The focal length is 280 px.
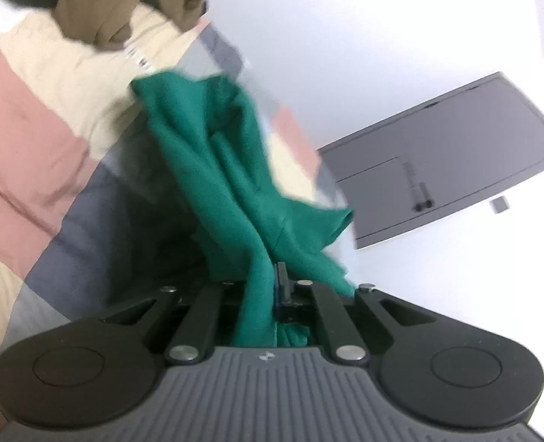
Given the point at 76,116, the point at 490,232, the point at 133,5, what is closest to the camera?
the point at 76,116

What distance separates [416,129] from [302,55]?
38.06 inches

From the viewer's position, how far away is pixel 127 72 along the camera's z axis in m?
0.36

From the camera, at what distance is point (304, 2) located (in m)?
1.31

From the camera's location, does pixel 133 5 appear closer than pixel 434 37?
Yes

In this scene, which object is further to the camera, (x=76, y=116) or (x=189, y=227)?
(x=189, y=227)

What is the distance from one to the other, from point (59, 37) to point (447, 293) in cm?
164.6

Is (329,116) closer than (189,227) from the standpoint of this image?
No

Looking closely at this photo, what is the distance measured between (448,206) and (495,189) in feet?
1.07

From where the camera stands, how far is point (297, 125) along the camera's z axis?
0.92m

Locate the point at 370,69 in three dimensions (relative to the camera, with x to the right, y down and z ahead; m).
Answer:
(0.695, -1.050, 1.678)

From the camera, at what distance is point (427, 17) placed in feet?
4.23

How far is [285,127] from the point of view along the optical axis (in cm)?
84.7

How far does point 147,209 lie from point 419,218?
1.54 meters

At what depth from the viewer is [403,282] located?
54.12 inches

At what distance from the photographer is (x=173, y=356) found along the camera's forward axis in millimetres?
62

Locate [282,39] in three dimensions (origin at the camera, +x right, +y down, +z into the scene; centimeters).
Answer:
(6.8, -115.1, 152.1)

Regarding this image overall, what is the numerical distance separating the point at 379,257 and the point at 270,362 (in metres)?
1.60

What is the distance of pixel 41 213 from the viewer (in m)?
0.18

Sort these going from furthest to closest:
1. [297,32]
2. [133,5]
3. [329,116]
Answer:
[329,116] → [297,32] → [133,5]

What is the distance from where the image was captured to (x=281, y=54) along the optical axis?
5.293 ft

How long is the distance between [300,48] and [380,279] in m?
1.50

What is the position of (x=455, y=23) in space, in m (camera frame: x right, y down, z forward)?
(1.288, -1.349, 1.270)
